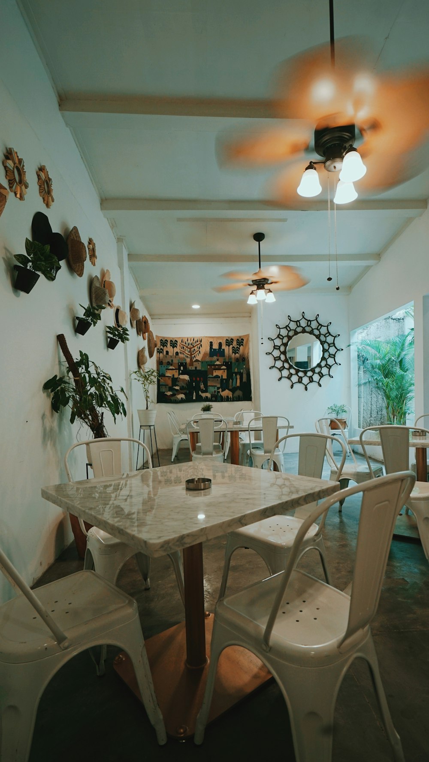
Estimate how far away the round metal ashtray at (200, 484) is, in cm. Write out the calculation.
Edges: (185, 484), (211, 483)
Actual size ≈ 8.9 cm
Apparent size = sqrt((211 - 185)^2 + (484 - 483)^2) = 26 px
Focal length ≈ 380 px
Distance = focal length * actual size / apparent size = 380 * 8.9 / 26 = 130.1 cm
